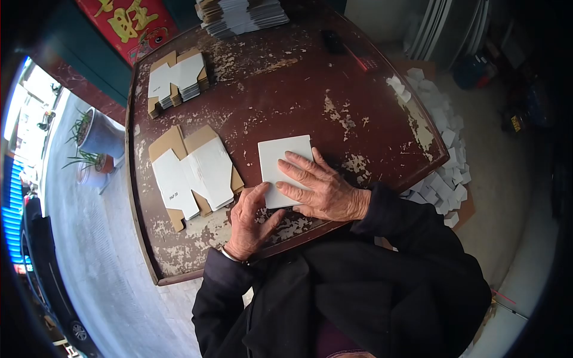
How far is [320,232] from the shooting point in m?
0.349

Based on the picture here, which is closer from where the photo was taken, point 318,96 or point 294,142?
point 294,142

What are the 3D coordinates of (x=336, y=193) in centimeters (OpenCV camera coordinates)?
(8.2, 2.3, 27.3)

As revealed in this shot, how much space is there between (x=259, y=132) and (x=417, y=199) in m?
1.037

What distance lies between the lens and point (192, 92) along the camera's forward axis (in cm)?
42.5

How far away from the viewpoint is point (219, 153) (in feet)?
1.284

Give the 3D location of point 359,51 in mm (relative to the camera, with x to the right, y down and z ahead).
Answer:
(243, -402, 443)

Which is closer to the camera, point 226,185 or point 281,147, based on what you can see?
point 281,147

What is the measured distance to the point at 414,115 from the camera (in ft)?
1.317

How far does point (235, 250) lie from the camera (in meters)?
0.303

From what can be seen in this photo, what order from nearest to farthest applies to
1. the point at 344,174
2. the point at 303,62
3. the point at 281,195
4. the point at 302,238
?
the point at 281,195 → the point at 302,238 → the point at 344,174 → the point at 303,62

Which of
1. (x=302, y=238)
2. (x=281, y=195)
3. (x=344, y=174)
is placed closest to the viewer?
(x=281, y=195)

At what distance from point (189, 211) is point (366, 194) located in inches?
14.25

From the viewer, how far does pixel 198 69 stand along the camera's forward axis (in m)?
0.414

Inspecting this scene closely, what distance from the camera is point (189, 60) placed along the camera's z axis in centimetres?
43.1

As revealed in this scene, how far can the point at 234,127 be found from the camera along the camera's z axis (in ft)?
1.359

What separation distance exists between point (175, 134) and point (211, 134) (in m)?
0.117

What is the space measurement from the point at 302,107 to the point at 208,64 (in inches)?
13.27

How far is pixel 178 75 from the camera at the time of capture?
41.7 centimetres

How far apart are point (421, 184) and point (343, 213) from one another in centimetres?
96.2

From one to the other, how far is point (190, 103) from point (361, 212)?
1.619 ft

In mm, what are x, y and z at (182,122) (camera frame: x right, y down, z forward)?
(-268, -151, 426)
